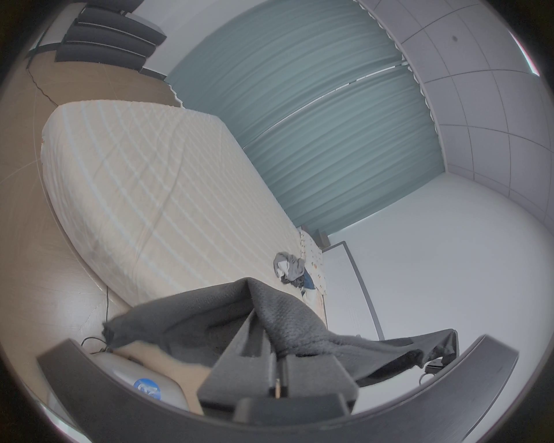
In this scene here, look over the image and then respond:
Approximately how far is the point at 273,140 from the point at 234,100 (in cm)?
71.8

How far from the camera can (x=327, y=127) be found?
1.531m

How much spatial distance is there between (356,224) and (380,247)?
0.621 metres

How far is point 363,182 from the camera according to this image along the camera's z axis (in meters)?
1.783

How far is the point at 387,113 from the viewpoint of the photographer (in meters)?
1.322

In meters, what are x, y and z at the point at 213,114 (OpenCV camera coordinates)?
(-0.787, -1.359, 1.565)

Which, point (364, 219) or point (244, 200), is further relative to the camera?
point (364, 219)

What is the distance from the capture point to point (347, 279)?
1378mm

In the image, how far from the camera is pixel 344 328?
0.999m

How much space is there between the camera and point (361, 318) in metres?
0.984

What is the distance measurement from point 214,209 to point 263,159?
134.4 cm

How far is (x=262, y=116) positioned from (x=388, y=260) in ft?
6.889

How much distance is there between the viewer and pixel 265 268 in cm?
81.3

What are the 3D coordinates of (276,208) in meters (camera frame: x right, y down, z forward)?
(0.008, -0.126, 1.527)

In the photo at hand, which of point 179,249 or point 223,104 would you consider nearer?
point 179,249

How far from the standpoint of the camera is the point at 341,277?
1.441 m

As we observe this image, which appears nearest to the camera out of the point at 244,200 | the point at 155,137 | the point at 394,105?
the point at 155,137

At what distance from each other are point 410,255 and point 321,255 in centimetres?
101.9

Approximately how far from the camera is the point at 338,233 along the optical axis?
6.917ft

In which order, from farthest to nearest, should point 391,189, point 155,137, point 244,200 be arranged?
point 391,189 → point 244,200 → point 155,137

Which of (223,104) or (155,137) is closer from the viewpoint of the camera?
(155,137)

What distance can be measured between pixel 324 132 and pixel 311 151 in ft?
0.912

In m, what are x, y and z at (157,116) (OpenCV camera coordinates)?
(-0.581, -0.515, 0.518)
